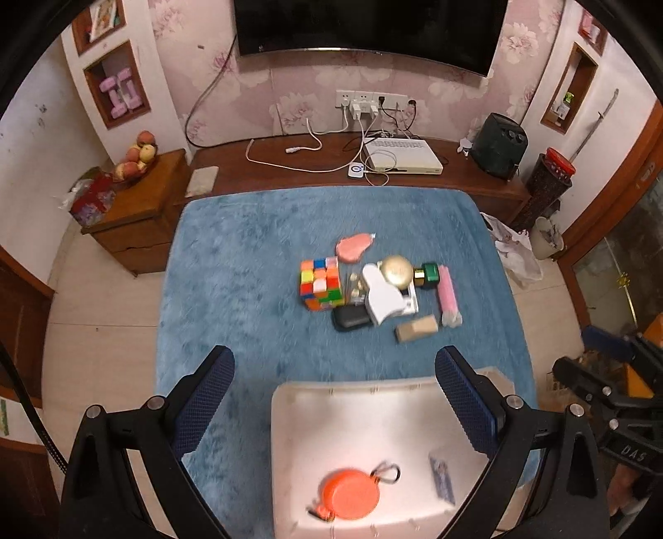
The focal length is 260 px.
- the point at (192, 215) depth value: 0.47 meters
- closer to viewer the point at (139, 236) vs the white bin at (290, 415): the white bin at (290, 415)
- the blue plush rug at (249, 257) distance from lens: 0.43 meters
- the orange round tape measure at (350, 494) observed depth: 0.23 meters
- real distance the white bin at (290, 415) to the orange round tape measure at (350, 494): 0.14 meters
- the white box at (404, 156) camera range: 0.98 meters
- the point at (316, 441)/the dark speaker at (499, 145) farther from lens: the dark speaker at (499, 145)
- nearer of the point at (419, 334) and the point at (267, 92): the point at (419, 334)
